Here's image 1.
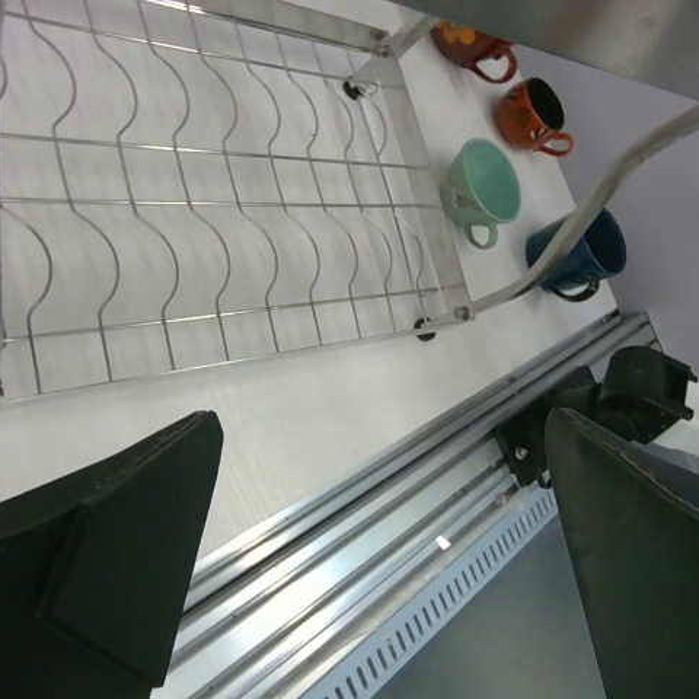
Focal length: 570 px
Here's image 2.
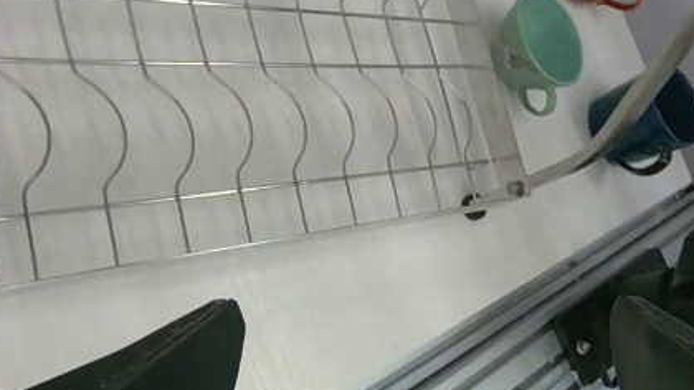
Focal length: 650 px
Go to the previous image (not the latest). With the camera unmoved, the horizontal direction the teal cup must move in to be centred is left.
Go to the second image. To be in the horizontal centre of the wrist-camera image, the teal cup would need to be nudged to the left.
